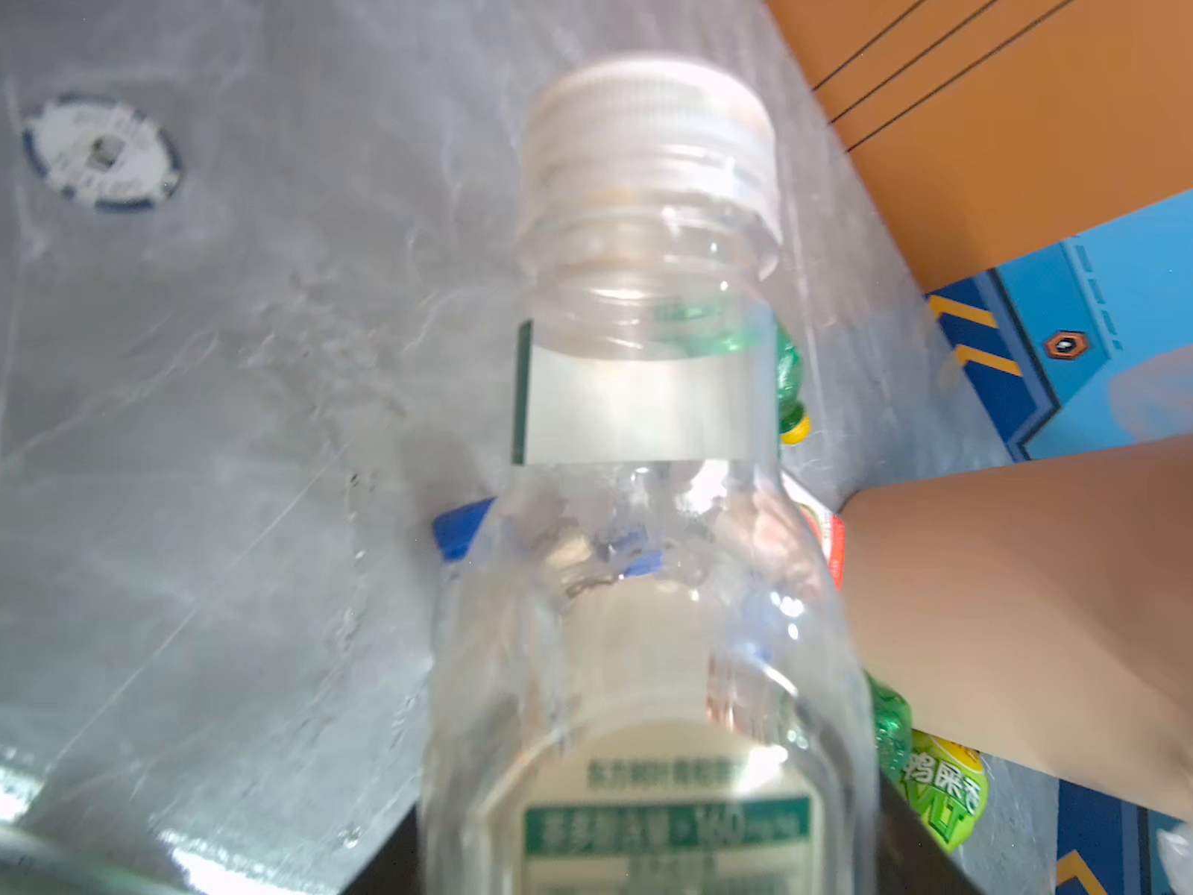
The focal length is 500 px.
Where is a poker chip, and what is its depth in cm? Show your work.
Location: (104, 156)
Edges: (96, 209), (106, 97)
Apparent size = sqrt((106 - 96)^2 + (209 - 97)^2) = 112 px
Real size ≈ 4.3 cm
Distance from the camera = focal length * real size / apparent size = 500 * 4.3 / 112 = 19.2 cm
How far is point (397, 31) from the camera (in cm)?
26.8
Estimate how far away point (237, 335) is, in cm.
20.7
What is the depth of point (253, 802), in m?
0.189
